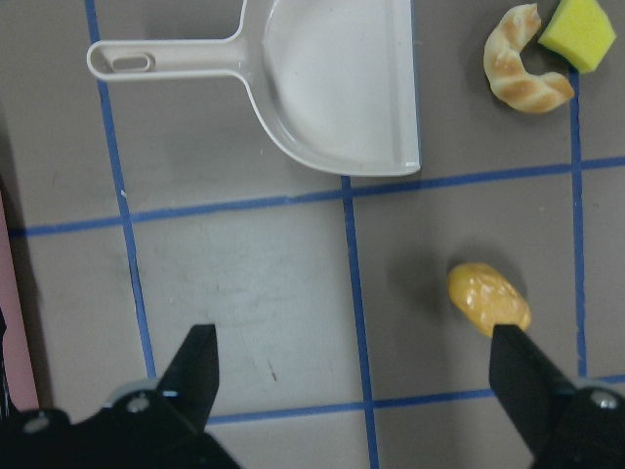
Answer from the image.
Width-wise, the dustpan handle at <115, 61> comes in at 33 millimetres.
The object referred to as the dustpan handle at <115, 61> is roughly 144 millimetres long.
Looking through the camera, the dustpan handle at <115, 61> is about 419 millimetres away.
